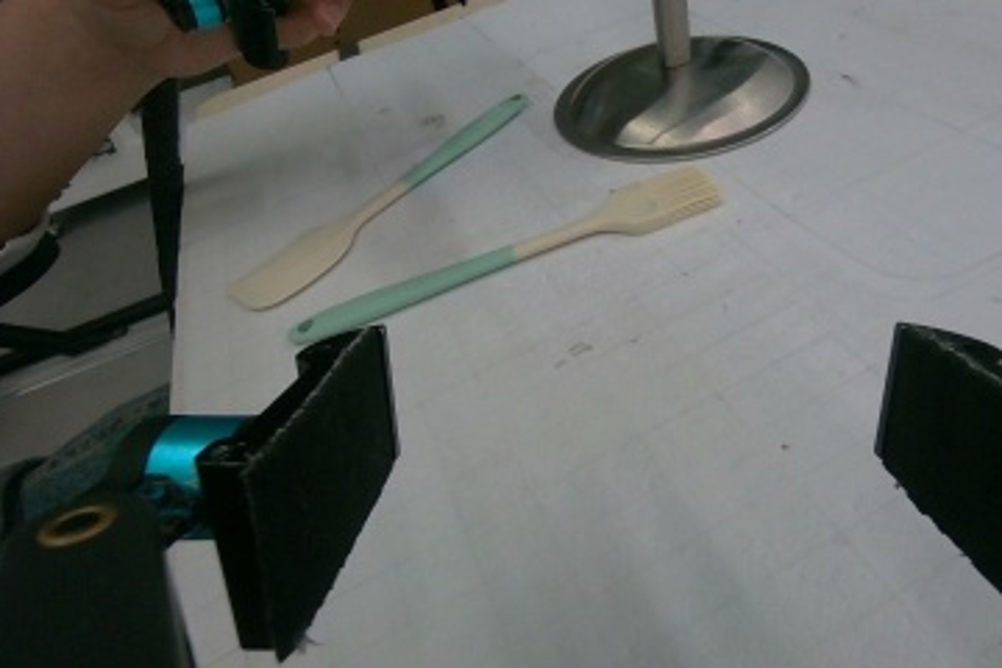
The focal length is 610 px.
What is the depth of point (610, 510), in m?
0.186
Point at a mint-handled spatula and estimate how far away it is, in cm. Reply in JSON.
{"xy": [293, 271], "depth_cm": 30.6}
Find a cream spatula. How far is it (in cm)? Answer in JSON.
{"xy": [677, 193], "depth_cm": 28.0}
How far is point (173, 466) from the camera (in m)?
0.066
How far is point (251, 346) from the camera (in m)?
0.275
